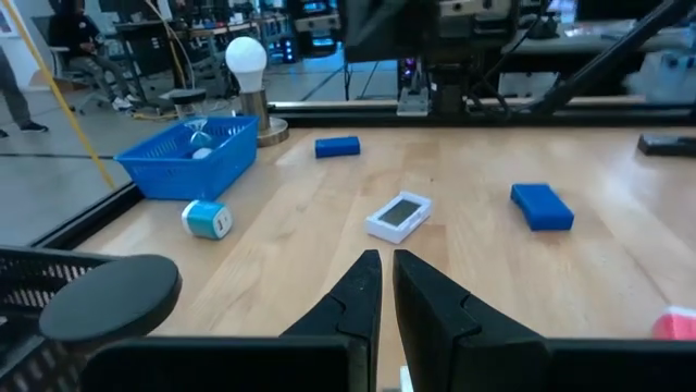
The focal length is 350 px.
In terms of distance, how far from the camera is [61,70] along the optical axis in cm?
365.2

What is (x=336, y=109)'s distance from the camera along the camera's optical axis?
0.625m

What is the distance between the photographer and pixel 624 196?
347 millimetres

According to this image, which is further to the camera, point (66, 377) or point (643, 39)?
point (643, 39)

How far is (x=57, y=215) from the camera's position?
1.983 meters

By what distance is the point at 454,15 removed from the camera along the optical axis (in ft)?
0.828

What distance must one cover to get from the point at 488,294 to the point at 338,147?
0.291 metres

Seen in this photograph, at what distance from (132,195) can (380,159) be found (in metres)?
0.300

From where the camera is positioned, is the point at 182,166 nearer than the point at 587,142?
Yes

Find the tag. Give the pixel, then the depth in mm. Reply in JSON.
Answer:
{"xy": [397, 213], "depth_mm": 322}

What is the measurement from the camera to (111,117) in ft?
11.893

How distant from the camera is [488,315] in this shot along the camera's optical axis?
6.5 cm

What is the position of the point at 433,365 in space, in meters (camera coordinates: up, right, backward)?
(-0.033, 0.017, -0.070)

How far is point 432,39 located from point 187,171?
0.274 metres

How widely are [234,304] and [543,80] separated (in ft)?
2.806

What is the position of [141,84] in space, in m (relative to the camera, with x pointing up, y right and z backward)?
(1.217, -2.188, -3.665)

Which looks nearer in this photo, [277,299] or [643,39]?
[277,299]

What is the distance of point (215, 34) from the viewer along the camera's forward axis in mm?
3873
